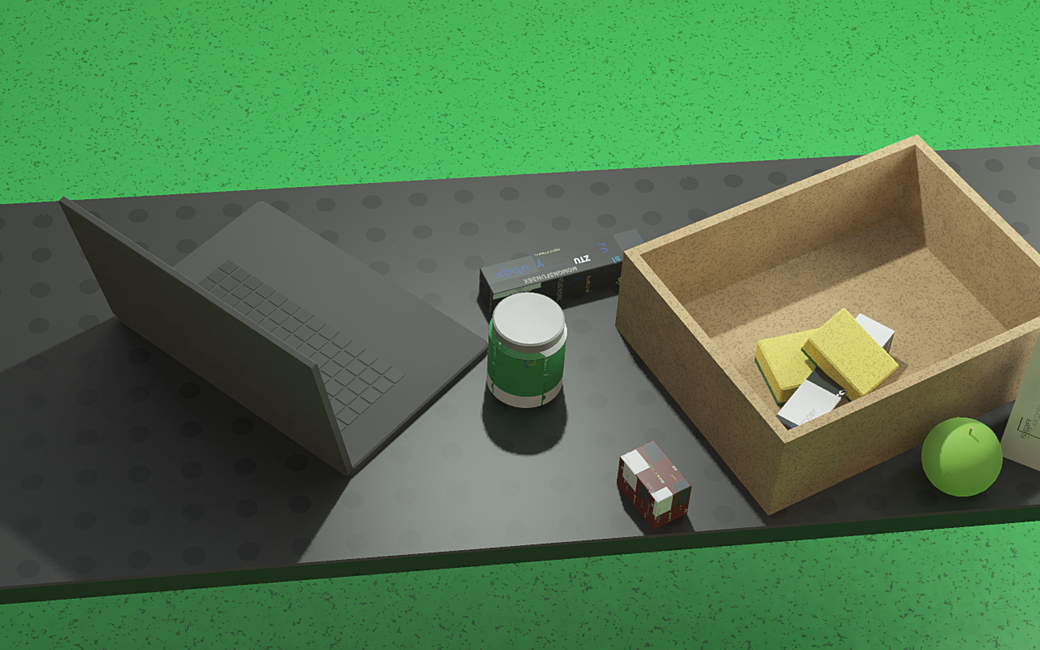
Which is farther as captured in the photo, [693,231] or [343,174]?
[343,174]

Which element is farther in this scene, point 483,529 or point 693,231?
point 693,231

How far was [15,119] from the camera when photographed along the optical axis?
3.315 m

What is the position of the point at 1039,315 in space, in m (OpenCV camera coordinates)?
(0.571, -0.010, 2.202)

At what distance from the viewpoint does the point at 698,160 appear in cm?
332.1

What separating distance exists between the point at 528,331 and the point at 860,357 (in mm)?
358

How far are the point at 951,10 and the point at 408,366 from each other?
1801mm

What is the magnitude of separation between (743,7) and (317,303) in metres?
1.595

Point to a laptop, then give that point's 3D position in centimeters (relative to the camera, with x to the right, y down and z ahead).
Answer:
(302, 305), at (-24.2, -2.2, 223.1)

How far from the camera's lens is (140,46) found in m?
3.451

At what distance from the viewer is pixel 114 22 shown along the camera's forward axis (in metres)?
3.491

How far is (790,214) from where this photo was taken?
7.408 ft

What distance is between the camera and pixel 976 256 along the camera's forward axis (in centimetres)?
226.7

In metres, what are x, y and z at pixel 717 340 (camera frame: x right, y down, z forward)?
(0.221, 0.018, 2.235)

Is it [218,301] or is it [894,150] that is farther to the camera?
[894,150]

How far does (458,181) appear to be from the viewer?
239.1cm

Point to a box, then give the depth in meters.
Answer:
(559,270), 2.244 meters

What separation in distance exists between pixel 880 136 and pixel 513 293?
4.380ft

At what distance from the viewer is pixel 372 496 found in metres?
2.072
